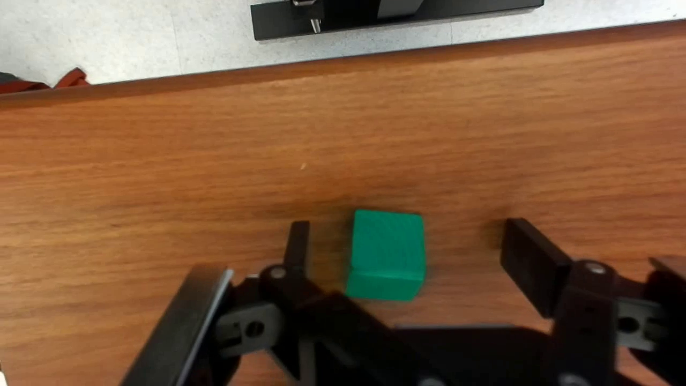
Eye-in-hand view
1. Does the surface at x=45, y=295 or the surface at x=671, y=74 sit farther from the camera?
The surface at x=45, y=295 is farther.
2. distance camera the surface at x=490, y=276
That's 16.7 centimeters.
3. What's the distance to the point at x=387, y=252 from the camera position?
14.8 centimeters or so.
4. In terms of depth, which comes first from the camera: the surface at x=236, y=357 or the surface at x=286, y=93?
The surface at x=236, y=357 is in front.
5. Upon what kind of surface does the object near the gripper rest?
It rests on a brown surface with a wood-grain appearance.
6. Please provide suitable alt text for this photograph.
A black robotic gripper is open around a small block on a tabletop, viewed from above.
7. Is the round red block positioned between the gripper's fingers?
The block between the gripper's fingers is green and has a square top rather than being round and red.
